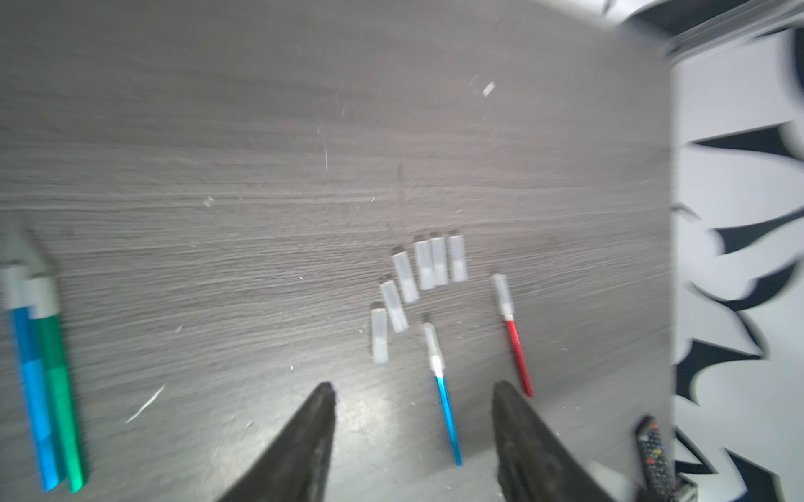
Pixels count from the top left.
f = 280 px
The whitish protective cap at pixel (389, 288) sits 5.7 in from the gripper's fingertips.
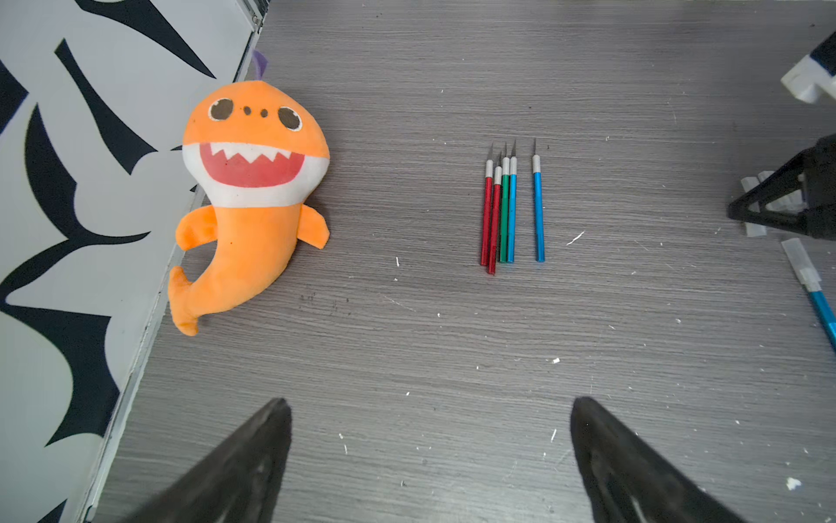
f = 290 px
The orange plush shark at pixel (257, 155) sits 10.2 in from the gripper's fingertips.
